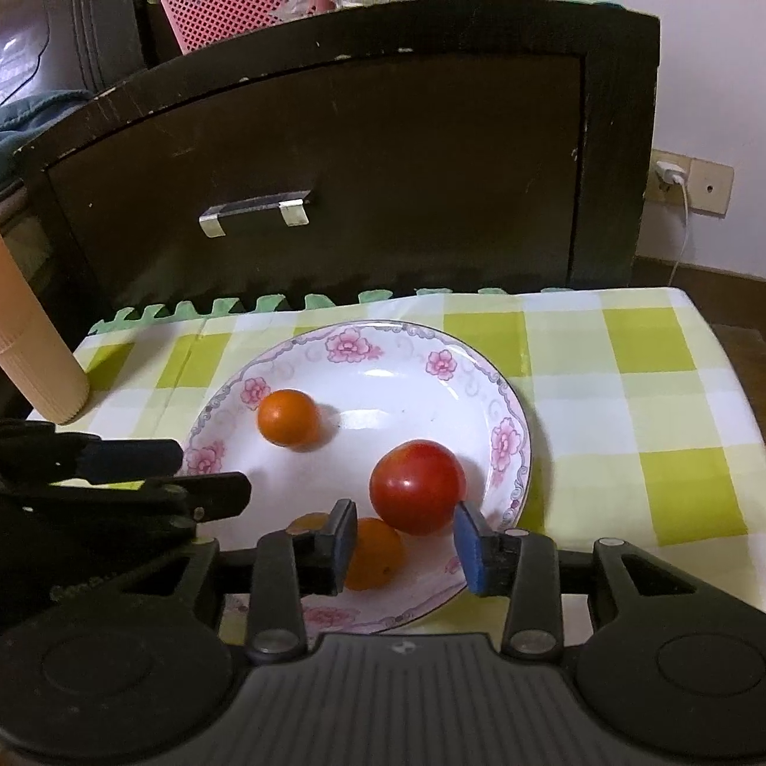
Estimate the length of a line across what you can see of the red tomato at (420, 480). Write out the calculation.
True size ≈ 4.1 cm
Endpoints: (392, 527), (441, 445)
Apparent size = √((441 − 392)² + (527 − 445)²) = 96 px
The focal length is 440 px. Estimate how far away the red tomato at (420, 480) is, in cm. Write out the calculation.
Distance from the camera = focal length × true size / apparent size = 440 × 4.1 / 96 = 18.8 cm
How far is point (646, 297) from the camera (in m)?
0.278
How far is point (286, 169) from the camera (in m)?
0.269
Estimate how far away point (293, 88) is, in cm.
22.1
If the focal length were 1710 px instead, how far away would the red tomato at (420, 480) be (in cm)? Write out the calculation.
Distance from the camera = focal length × true size / apparent size = 1710 × 4.1 / 96 = 73.0 cm
